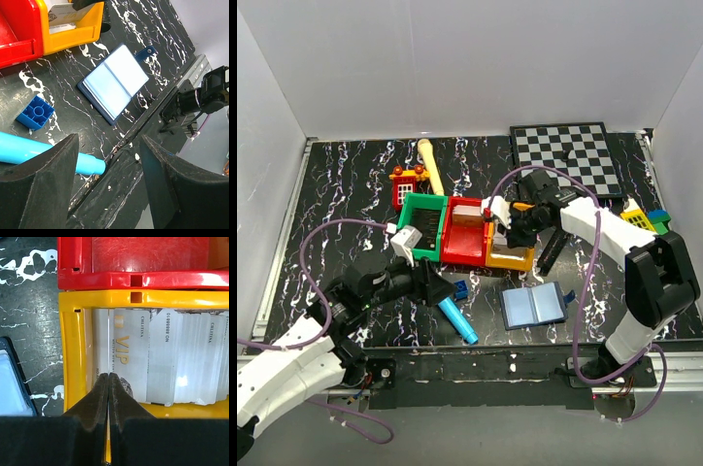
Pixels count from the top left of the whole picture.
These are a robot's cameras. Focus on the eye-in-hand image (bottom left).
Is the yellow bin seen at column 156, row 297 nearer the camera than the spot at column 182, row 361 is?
Yes.
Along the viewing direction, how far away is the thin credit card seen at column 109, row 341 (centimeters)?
20.3
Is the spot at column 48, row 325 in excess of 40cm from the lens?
No.
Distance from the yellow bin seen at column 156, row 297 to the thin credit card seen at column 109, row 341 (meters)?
0.080
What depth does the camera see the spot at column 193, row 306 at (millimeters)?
136
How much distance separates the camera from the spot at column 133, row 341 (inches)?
7.8
